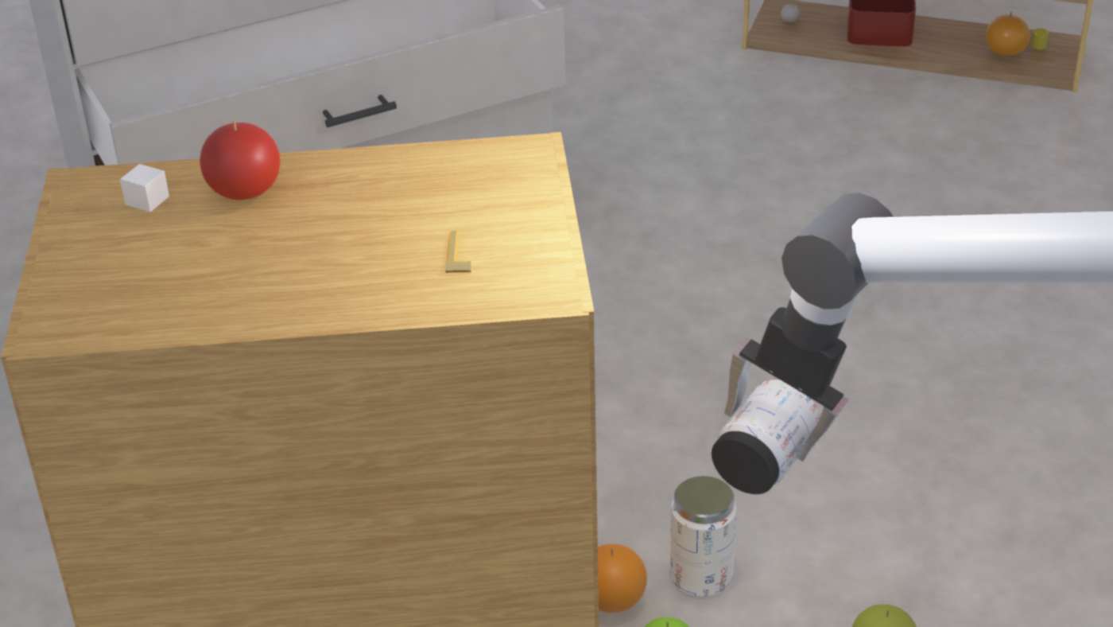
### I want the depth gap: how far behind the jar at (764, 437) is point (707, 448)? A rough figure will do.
0.6 m.

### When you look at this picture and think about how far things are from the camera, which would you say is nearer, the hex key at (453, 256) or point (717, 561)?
The hex key at (453, 256).

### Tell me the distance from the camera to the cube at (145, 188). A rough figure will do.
1.6 m.

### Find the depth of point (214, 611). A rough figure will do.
1.7 m.

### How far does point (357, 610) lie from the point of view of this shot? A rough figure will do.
1.7 m.

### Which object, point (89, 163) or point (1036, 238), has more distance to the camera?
Point (89, 163).

